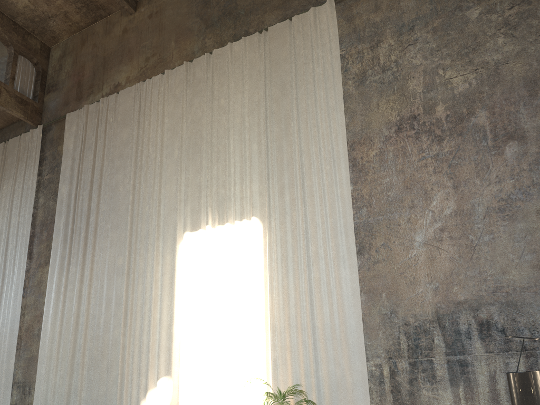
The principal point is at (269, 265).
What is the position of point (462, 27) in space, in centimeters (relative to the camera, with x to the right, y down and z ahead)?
(328, -405, 790)

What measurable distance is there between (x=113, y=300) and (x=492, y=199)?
7.63 m

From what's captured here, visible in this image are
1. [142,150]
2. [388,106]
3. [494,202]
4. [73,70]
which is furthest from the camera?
[73,70]

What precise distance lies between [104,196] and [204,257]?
3.52 meters

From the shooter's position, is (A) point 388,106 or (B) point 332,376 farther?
(A) point 388,106

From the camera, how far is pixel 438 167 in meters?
7.52

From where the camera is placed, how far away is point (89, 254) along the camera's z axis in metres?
10.8

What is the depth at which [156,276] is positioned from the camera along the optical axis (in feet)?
31.6

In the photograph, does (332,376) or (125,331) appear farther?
(125,331)

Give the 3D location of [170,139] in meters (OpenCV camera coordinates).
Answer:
(-2.24, -2.82, 10.39)

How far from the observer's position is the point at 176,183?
1000 cm

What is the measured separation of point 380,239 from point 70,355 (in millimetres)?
7123

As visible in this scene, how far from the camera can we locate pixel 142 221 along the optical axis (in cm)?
1018

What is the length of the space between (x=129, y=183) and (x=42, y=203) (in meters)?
3.30

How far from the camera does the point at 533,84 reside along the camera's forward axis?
7126mm

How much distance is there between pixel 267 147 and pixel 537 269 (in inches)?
202

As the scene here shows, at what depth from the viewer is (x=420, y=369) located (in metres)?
6.93

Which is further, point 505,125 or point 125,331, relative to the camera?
point 125,331

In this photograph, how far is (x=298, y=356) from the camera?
25.3 ft

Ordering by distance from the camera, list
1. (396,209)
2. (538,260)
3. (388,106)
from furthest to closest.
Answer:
(388,106) → (396,209) → (538,260)

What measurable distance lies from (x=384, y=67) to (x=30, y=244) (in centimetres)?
970

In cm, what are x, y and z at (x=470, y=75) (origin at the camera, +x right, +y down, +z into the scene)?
(330, -313, 764)

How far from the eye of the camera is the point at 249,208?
8.97 meters
